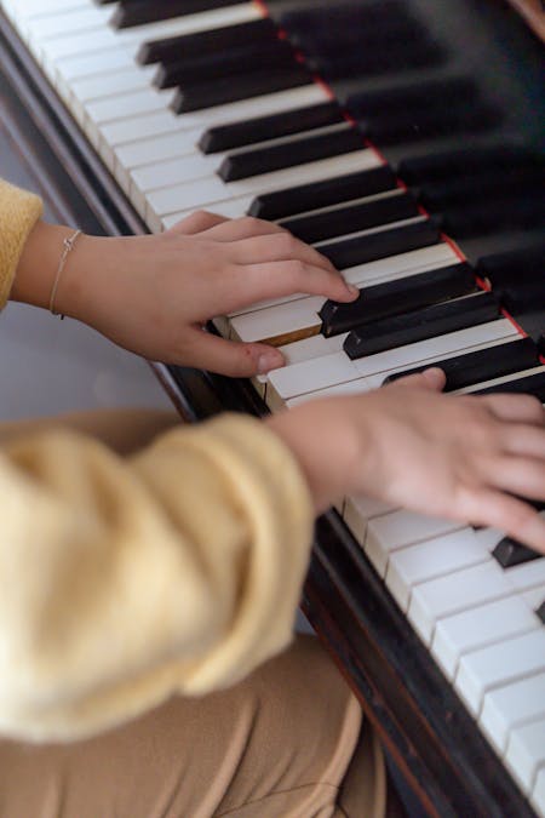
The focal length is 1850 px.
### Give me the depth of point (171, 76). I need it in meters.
about 1.105m

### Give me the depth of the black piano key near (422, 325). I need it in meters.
about 0.976m

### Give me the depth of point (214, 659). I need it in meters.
about 0.782m

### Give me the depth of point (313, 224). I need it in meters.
about 1.029m

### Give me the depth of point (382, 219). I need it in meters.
about 1.032m

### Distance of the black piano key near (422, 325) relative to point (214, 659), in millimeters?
about 266mm

